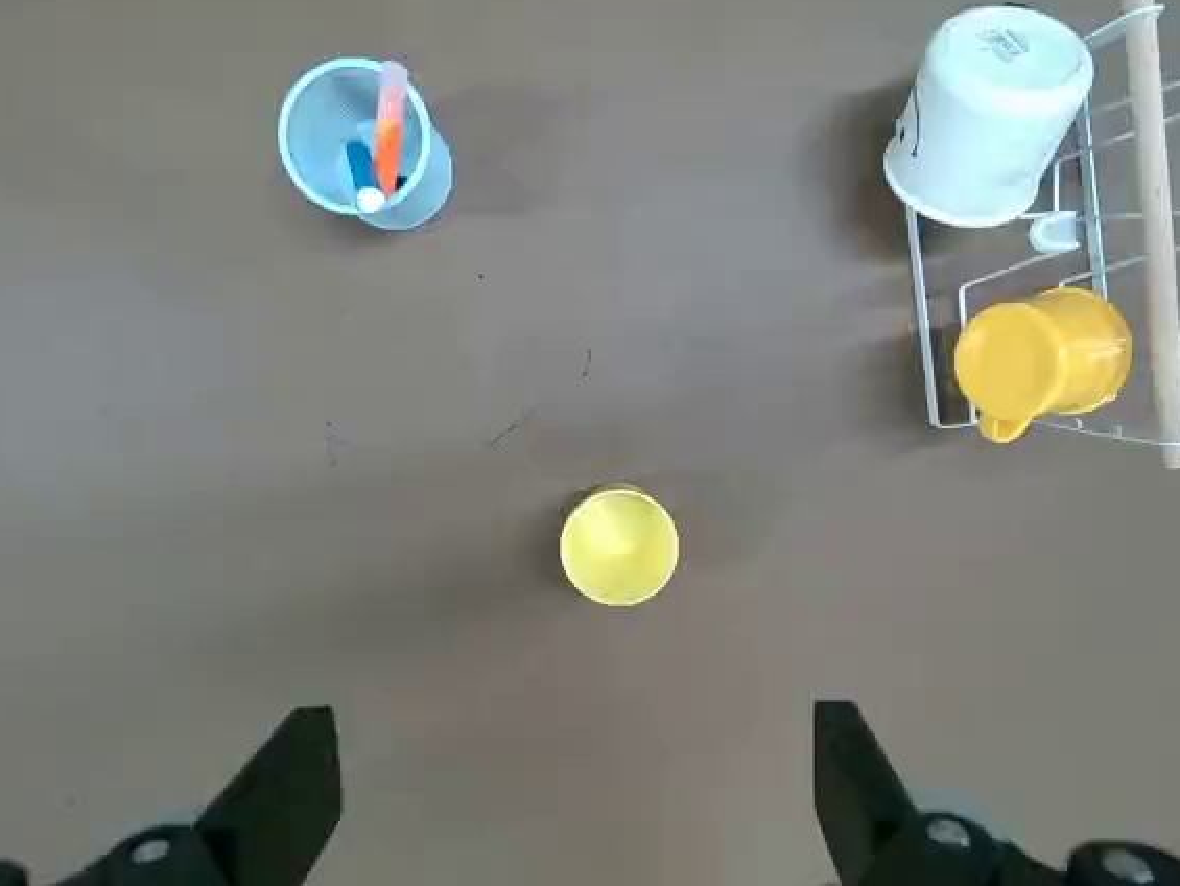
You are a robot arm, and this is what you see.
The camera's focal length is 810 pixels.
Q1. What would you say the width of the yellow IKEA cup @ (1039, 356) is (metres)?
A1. Roughly 0.066 m.

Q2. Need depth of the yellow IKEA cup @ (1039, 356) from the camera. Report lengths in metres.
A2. Roughly 0.431 m.

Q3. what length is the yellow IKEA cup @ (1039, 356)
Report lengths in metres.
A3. Roughly 0.096 m.

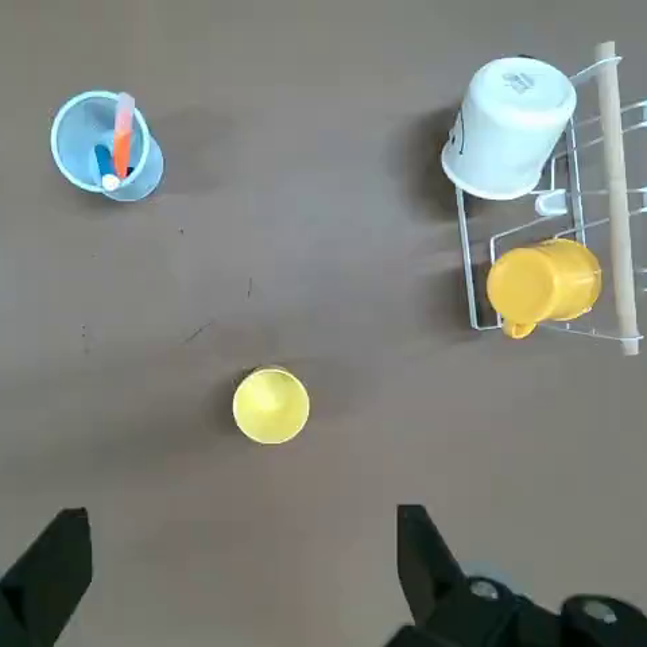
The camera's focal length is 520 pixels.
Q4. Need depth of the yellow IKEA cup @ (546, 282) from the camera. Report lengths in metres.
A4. Roughly 0.428 m.

